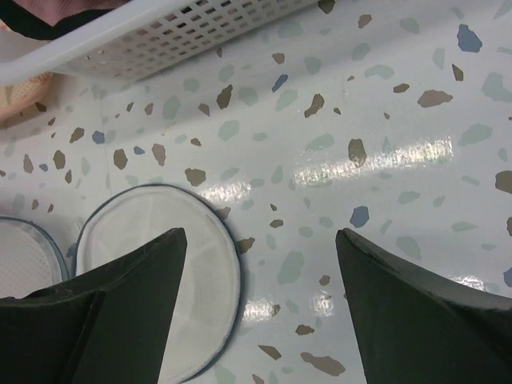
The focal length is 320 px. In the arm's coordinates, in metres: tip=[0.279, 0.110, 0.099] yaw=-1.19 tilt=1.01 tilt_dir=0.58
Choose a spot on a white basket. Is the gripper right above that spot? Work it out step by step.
White basket: at (132, 42)
Going straight down, the gripper lands at: (297, 232)
Error right in the picture: about -0.087 m
Error up in the picture: about 0.120 m
Picture right, in the arm's axes = (cos(yaw), sin(yaw)) = (cos(-1.19), sin(-1.19)) = (0.372, -0.928)
Picture up, in the arm's axes = (-sin(yaw), cos(yaw)) = (0.928, 0.372)
Move = error right * picture right + error up * picture up = -0.087 * (0.372, -0.928) + 0.120 * (0.928, 0.372) = (0.079, 0.125) m
New position = tip + move = (0.279, 0.110) + (0.079, 0.125) = (0.358, 0.235) m
Distance to move = sqrt(0.079^2 + 0.125^2) = 0.148 m
Lined up (within 0.02 m)? 0.148 >= 0.02, so no
